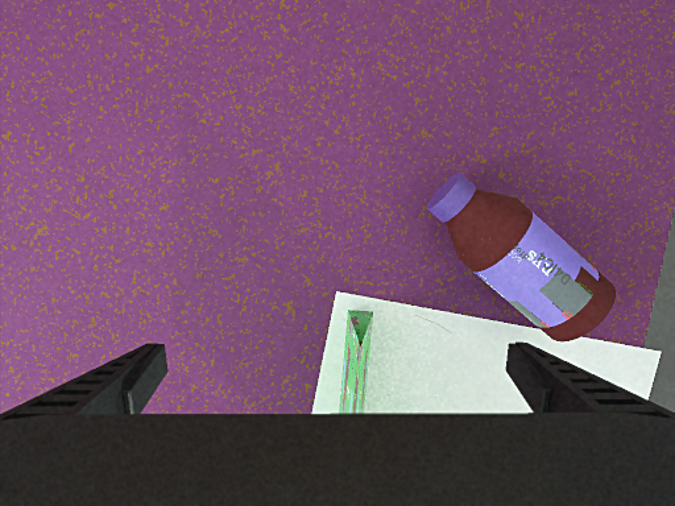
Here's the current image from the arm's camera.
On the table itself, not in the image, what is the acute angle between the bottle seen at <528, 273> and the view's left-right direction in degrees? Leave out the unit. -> 40
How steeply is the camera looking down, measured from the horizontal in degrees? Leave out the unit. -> 83
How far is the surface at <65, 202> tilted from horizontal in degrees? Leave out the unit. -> 0
